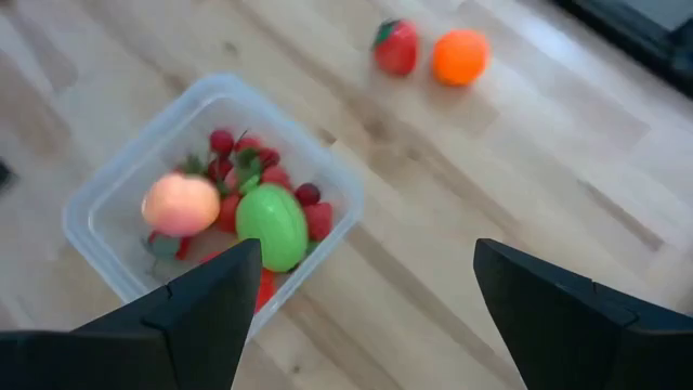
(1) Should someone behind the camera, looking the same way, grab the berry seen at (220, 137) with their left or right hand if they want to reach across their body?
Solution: Right.
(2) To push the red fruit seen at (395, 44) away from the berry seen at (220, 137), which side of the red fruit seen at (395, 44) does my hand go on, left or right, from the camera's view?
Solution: Left.
